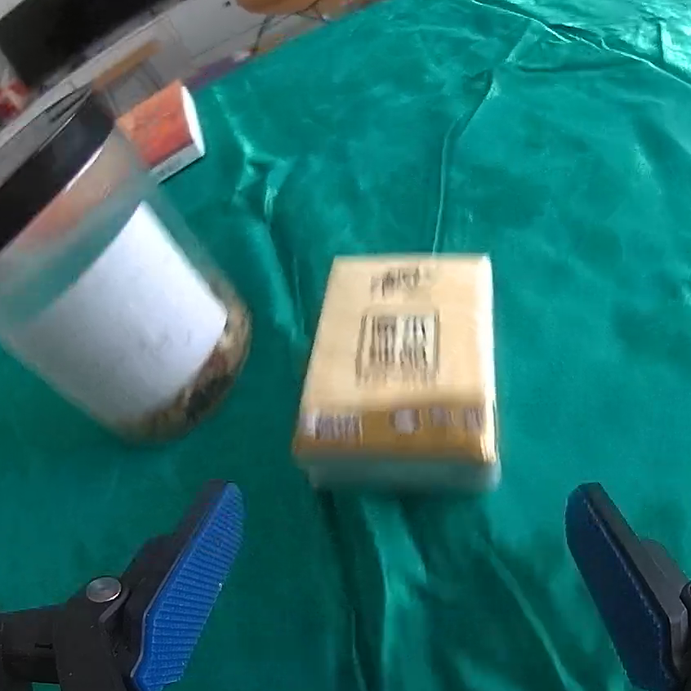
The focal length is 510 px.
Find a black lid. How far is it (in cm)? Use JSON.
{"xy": [31, 183], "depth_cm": 10.6}
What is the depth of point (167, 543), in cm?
8.4
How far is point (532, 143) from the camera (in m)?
0.225
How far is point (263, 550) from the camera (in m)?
0.148
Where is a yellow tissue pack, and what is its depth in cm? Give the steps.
Pixel: (400, 372)
Edge pixels: (305, 373), (494, 373)
Apparent span = 494 - 305 = 189 px
Real span ≈ 5.3 cm
Depth = focal length × real span / apparent span = 510 × 5.3 / 189 = 14.3 cm
